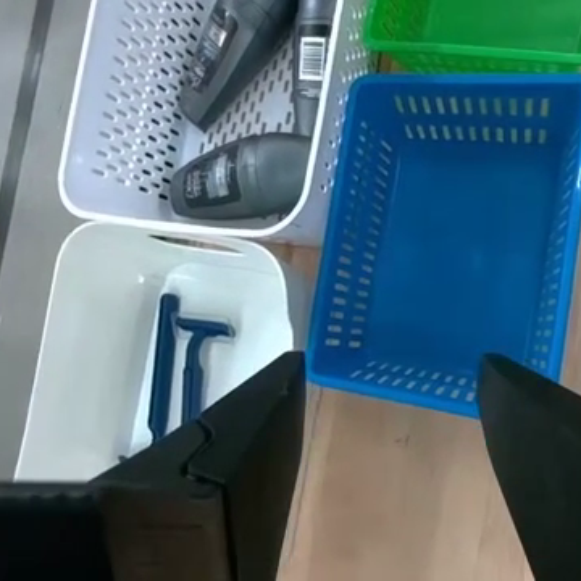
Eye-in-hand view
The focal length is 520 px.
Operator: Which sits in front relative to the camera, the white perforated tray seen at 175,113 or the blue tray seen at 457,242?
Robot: The blue tray is nearer.
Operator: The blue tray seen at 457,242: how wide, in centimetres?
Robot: My estimate is 11.1 centimetres.
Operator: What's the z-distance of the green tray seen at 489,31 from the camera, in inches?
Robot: The depth is 11.5 inches.
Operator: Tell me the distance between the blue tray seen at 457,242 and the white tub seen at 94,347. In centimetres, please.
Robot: Around 21.7 centimetres, point to point.
